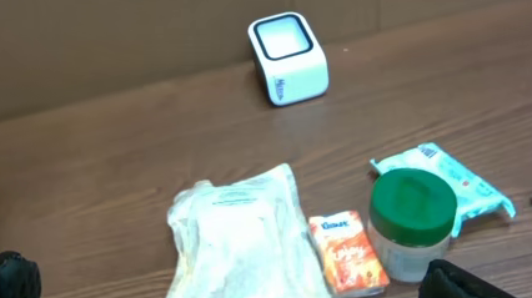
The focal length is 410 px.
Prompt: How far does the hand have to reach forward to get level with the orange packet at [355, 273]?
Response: 19.1 cm

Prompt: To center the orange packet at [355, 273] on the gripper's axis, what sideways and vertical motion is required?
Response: Right 11.4 cm, then down 19.2 cm

